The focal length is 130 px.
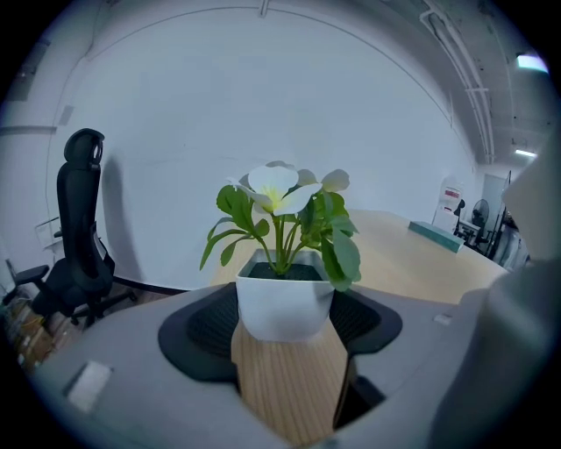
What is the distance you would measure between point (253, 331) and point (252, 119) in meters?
0.760

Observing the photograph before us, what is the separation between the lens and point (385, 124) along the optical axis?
25.85 inches

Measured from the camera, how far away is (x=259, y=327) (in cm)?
8.3

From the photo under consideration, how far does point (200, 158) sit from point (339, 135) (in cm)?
76.1

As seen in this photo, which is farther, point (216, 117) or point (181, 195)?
point (181, 195)

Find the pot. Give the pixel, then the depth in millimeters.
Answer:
(282,302), 77 millimeters

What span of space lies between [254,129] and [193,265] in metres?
0.878

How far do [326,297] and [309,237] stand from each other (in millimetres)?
43

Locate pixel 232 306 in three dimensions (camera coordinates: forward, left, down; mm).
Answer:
(75, 32, 54)

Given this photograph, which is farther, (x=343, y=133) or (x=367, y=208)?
(x=367, y=208)

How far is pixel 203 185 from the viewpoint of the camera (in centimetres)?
60.8

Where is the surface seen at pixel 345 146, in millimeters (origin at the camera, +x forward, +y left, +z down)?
(671, -372, -449)

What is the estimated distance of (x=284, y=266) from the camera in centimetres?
10.2

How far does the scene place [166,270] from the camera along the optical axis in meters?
0.728

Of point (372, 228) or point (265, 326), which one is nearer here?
point (265, 326)

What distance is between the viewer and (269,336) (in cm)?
8.3

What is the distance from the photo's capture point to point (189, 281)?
78.5 cm

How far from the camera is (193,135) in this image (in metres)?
0.510
